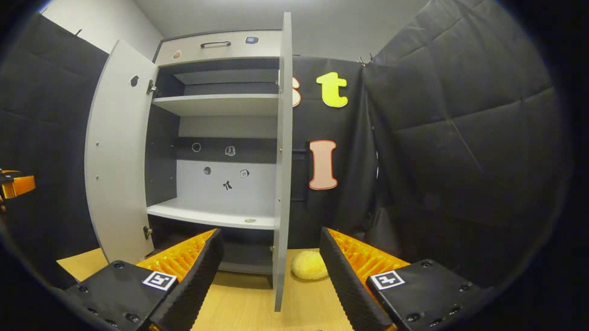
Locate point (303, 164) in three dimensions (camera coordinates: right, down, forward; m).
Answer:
(0.051, -0.003, 1.120)

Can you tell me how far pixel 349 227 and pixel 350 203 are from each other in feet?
0.577

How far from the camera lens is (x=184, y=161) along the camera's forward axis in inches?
32.09

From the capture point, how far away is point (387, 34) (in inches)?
51.46

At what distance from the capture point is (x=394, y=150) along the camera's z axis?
2.907 feet

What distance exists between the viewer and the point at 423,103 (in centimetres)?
63.2

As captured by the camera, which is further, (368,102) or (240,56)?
(368,102)

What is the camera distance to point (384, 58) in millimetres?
883

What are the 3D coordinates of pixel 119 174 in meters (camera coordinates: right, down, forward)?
(-0.504, 0.045, 0.397)

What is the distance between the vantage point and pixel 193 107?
62.1cm

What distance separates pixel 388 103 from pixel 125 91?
3.723 feet

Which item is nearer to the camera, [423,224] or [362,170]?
[423,224]

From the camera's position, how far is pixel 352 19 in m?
1.171

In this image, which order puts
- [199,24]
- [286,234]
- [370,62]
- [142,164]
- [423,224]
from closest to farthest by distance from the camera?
[286,234], [142,164], [423,224], [370,62], [199,24]

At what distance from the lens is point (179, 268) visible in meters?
0.078

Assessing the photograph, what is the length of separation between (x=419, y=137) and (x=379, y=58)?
643mm

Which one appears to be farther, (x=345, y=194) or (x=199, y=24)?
(x=199, y=24)

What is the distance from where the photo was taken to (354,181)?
3.705ft

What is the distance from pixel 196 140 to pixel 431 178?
1026 mm

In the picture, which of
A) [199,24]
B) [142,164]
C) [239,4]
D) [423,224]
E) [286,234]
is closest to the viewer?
[286,234]

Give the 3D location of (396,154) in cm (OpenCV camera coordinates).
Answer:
(50.5, -5.4, 86.8)

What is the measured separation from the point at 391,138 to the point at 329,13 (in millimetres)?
1318

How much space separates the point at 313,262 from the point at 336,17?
1.941 metres
